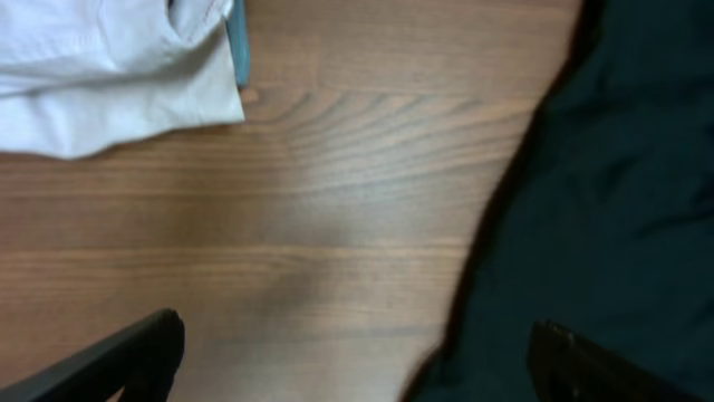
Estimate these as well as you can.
From the fingertips, the distance to the dark garment at pixel (591,260) comes to 31.2 centimeters.
